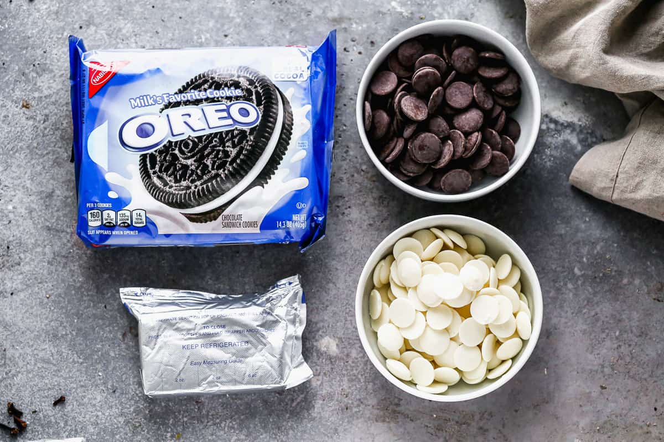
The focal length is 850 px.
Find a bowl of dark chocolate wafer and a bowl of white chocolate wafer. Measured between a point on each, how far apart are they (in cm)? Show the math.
Bowl of dark chocolate wafer: pixel (449, 110), depth ~ 63.1 cm
Bowl of white chocolate wafer: pixel (448, 308), depth ~ 62.8 cm
Difference in the image plane ~ 14.7 cm
Depth difference = 63.1 - 62.8 = 0.3 cm
Straight-line distance = sqrt(difference in the image plane**2 + depth difference**2) = sqrt(14.7**2 + 0.3**2) = 14.7 cm
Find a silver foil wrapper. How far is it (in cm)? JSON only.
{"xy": [219, 339], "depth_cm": 66.2}
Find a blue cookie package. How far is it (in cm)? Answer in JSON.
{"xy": [202, 145], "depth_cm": 63.4}
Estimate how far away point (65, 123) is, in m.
0.682
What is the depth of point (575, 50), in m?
0.634
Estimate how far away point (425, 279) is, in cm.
62.3
